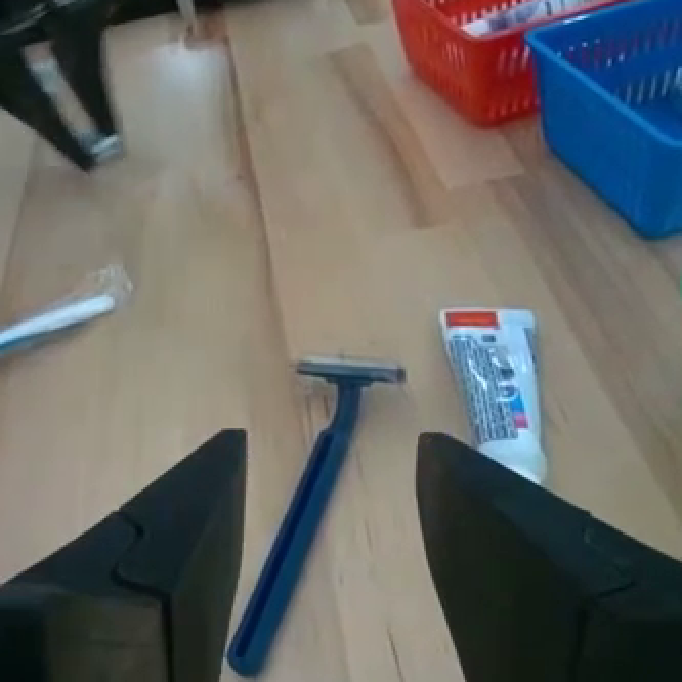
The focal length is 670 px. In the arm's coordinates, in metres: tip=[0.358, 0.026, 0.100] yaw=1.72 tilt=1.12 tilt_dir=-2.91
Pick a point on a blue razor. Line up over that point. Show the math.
Blue razor: at (318, 484)
Where the gripper would land: (385, 677)
Gap right in the image ≈ -0.017 m
Gap up in the image ≈ 0.063 m
Image right, in the arm's axes = (cos(yaw), sin(yaw)) = (cos(1.72), sin(1.72)) = (-0.149, 0.989)
Image up, in the arm's axes = (-sin(yaw), cos(yaw)) = (-0.989, -0.149)
Move = gap right · image right + gap up · image up = -0.017 · (-0.149, 0.989) + 0.063 · (-0.989, -0.149) = (-0.060, -0.026) m
Goal = tip + move = (0.358, 0.026) + (-0.060, -0.026) = (0.298, 0.000) m
Length of the move = √((-0.060)² + (-0.026)²) = 0.065 m
Lined up already (within 0.02 m)? 0.065 ≥ 0.02, so no
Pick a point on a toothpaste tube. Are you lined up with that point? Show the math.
Toothpaste tube: at (492, 388)
Where the gripper would land: (385, 677)
Gap right in the image ≈ 0.047 m
Gap up in the image ≈ 0.088 m
Image right, in the arm's axes = (cos(yaw), sin(yaw)) = (cos(1.72), sin(1.72)) = (-0.149, 0.989)
Image up, in the arm's axes = (-sin(yaw), cos(yaw)) = (-0.989, -0.149)
Move = gap right · image right + gap up · image up = 0.047 · (-0.149, 0.989) + 0.088 · (-0.989, -0.149) = (-0.094, 0.033) m
Goal = tip + move = (0.358, 0.026) + (-0.094, 0.033) = (0.264, 0.059) m
Length of the move = √((-0.094)² + 0.033²) = 0.100 m
Lined up (within 0.02 m)? 0.100 ≥ 0.02, so no
